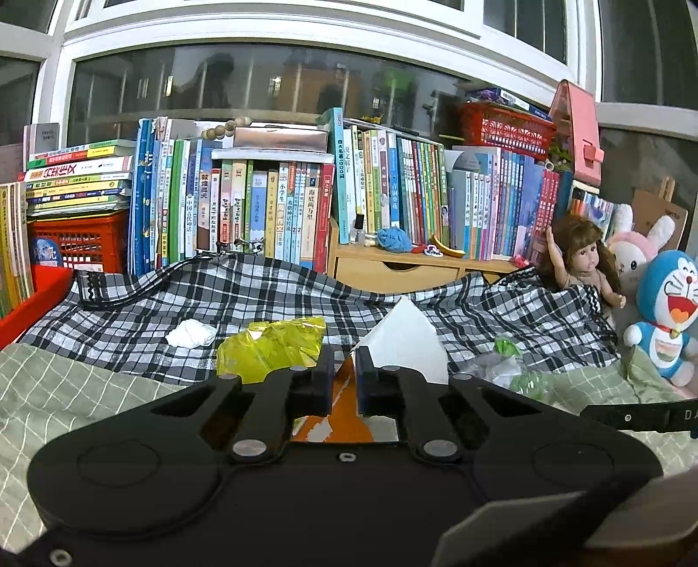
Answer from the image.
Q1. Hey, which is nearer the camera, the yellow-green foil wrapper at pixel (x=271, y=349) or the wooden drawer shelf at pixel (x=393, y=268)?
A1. The yellow-green foil wrapper.

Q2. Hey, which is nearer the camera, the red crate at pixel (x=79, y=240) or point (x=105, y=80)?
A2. The red crate at pixel (x=79, y=240).

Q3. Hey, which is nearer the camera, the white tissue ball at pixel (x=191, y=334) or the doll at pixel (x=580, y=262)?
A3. The white tissue ball.

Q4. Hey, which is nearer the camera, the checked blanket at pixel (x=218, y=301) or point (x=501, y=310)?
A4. The checked blanket at pixel (x=218, y=301).

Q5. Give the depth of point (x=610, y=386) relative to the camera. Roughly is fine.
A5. 36 centimetres.

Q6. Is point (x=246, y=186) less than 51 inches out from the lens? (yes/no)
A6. Yes.

